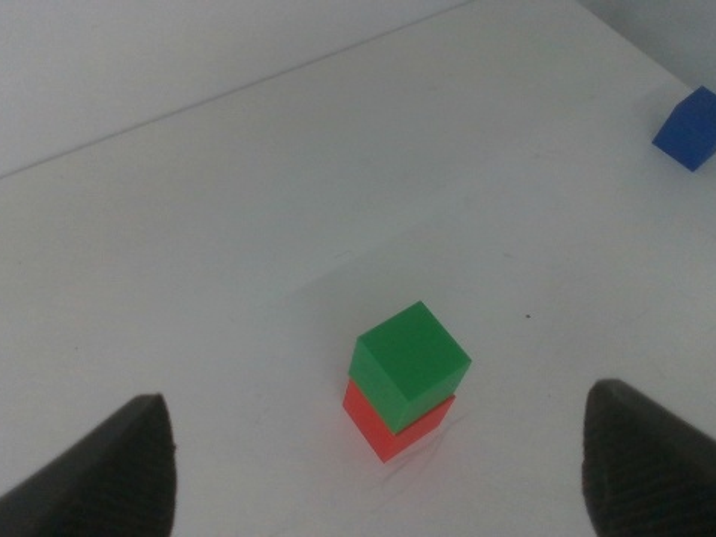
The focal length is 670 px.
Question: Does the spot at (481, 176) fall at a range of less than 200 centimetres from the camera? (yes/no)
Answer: Yes

